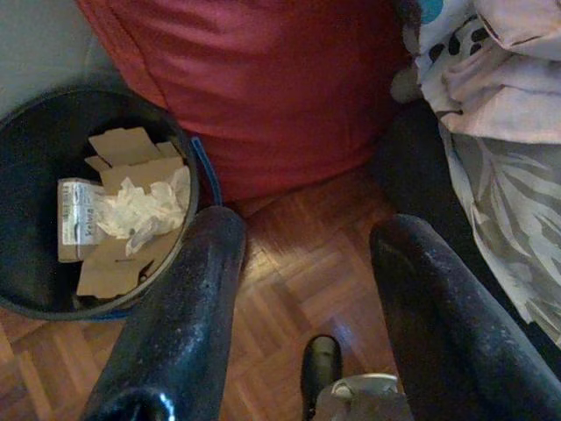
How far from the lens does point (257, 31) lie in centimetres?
35.0

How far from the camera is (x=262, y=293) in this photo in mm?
666

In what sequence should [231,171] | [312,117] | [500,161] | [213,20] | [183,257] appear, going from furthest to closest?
[231,171]
[312,117]
[500,161]
[213,20]
[183,257]

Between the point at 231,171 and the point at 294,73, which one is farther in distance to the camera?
the point at 231,171

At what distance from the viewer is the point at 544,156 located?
32.7cm

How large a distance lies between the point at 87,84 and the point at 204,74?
20.7 centimetres

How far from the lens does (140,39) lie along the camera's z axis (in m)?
0.321

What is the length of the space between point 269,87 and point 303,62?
0.162 feet

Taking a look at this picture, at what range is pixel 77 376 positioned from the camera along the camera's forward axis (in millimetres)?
639

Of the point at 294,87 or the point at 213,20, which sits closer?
the point at 213,20

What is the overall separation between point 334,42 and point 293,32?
0.066m

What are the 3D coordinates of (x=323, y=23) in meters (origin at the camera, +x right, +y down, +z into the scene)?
(0.047, -0.204, 0.380)

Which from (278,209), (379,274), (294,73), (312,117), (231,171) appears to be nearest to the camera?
(379,274)

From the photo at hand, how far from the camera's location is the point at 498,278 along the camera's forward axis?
46.2cm

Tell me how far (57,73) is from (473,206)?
553 millimetres

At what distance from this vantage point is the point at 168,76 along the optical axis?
1.220ft

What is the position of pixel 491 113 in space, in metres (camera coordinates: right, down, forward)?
(0.186, -0.086, 0.306)

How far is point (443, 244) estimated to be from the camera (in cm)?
8.1

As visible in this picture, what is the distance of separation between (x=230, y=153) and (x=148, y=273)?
0.670 feet

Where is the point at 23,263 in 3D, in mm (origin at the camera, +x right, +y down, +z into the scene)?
(-346, 70, 478)

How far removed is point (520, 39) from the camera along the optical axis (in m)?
0.259

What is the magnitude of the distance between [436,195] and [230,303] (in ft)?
1.629

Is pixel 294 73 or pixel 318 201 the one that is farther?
pixel 318 201
